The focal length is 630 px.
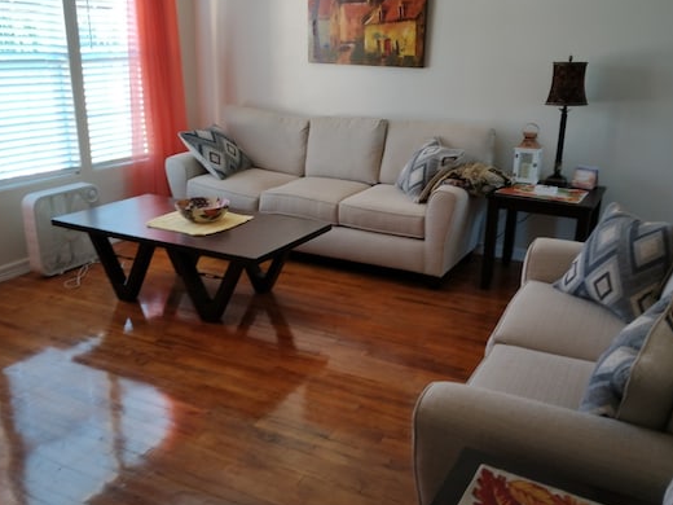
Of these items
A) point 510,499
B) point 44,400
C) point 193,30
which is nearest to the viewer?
point 510,499

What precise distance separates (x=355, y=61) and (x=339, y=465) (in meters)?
3.10

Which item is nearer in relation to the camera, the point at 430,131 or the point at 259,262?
the point at 259,262

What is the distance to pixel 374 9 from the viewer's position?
14.1 ft

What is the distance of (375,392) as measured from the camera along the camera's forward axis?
104 inches

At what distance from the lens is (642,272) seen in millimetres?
2346

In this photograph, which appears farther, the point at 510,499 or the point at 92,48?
the point at 92,48

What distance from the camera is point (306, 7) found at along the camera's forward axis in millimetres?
4585

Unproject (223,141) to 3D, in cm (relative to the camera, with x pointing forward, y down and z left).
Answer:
(455, -79, 81)

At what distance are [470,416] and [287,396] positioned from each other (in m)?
1.27

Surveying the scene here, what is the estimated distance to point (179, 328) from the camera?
3.23 metres

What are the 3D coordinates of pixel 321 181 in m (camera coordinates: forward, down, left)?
(4.31, -0.48, 0.10)

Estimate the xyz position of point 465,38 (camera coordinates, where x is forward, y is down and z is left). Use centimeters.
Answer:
(409, -139, -84)

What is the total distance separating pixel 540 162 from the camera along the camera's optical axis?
12.8 feet

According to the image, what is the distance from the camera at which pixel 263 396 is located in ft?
8.61

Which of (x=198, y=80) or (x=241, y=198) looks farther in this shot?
(x=198, y=80)

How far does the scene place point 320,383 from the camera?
272 centimetres

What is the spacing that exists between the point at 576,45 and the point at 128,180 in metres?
3.18

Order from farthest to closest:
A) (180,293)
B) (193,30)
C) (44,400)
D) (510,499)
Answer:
(193,30), (180,293), (44,400), (510,499)

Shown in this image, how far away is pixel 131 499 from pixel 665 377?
1.62m

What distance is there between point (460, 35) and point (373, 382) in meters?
2.49

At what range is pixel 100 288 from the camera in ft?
12.3

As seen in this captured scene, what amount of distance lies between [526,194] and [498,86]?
90 cm
